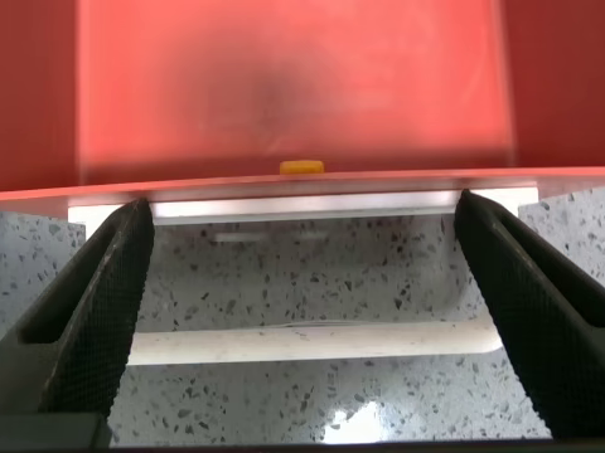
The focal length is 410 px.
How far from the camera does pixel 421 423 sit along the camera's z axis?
168 mm

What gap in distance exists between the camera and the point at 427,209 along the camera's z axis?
0.427 feet

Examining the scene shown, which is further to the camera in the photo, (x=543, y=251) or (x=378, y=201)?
(x=378, y=201)

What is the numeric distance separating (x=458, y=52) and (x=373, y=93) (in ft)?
0.14

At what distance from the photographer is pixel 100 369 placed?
78 mm

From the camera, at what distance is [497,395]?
0.562 ft

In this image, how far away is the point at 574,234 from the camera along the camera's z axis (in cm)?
18.2

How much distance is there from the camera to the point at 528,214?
0.18 m

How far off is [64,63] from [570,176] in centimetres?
18.1

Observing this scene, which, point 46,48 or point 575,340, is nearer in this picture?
point 575,340

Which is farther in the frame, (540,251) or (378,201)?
(378,201)

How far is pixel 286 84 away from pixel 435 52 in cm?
6.6

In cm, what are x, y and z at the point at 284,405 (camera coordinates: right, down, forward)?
(-0.8, 7.3, 16.6)

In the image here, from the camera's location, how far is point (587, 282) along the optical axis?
0.279 feet

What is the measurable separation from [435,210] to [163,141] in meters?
0.11

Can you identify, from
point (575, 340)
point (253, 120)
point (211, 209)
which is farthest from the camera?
point (253, 120)

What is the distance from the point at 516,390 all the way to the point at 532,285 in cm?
10.9

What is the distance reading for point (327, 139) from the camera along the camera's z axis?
166mm

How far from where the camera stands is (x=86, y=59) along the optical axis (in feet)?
0.55

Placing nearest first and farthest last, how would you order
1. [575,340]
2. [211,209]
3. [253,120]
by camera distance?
[575,340] < [211,209] < [253,120]

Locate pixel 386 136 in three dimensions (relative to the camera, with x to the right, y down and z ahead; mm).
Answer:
(34, -37, 168)

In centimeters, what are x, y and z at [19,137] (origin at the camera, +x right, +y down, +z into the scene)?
(-9.1, -2.9, 12.4)

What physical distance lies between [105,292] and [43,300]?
0.037ft
